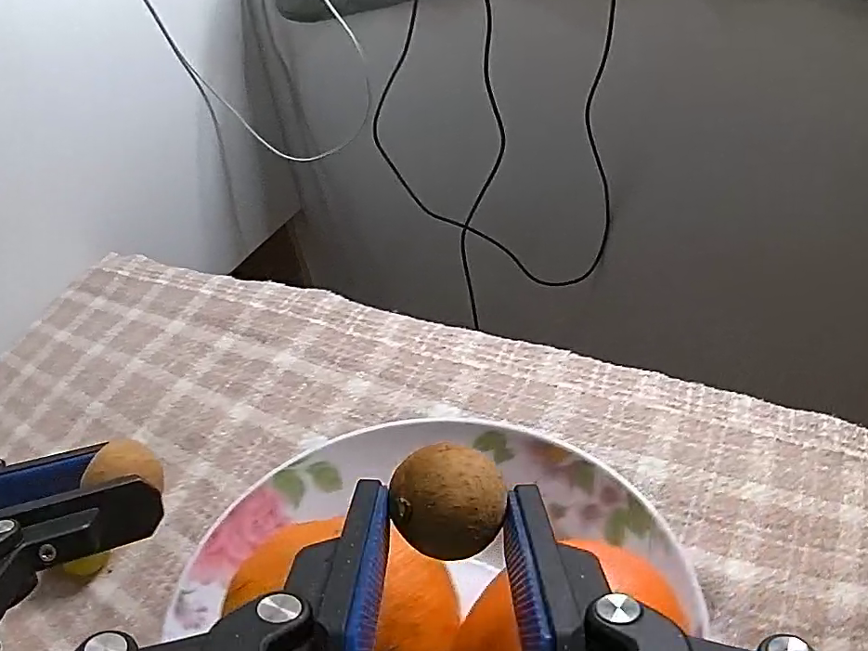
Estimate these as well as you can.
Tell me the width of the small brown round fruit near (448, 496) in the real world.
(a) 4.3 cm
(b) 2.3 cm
(b) 2.3 cm
